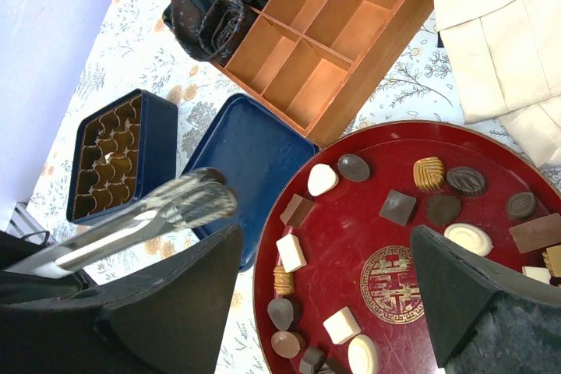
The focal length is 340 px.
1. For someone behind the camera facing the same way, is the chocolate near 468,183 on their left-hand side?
No
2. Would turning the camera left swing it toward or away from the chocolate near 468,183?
Away from
